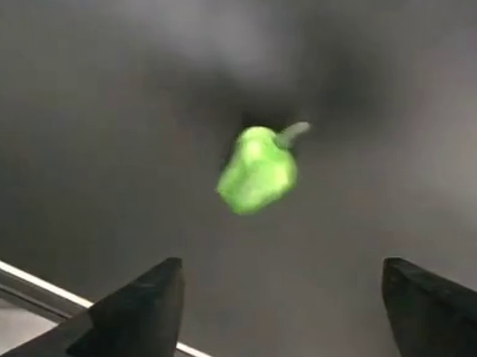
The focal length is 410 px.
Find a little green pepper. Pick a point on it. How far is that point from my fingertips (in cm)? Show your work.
Where the fingertips would meet: pixel (295, 281), depth ~ 10.9 cm
Little green pepper: pixel (257, 172), depth ~ 16.4 cm
Ahead = object depth - fingertip depth = 16.4 - 10.9 = 5.5 cm
Right of the fingertips ~ -1.0 cm
Down from the fingertips ~ -3.4 cm
Total distance = sqrt(ahead**2 + right**2 + down**2) = sqrt(5.5**2 + (-1.0)**2 + (-3.4)**2) = 6.5 cm
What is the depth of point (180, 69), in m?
0.175
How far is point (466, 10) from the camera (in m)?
0.157
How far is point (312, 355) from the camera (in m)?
0.242
